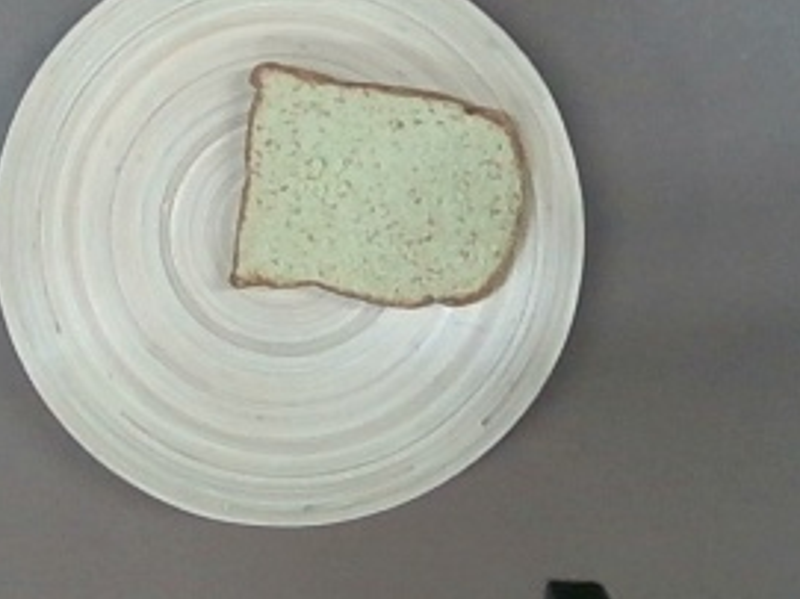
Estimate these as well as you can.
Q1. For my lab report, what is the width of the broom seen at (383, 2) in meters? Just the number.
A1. no broom in this image

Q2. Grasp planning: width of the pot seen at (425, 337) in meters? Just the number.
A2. not found

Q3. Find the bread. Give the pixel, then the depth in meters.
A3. (379, 190), 0.583 metres

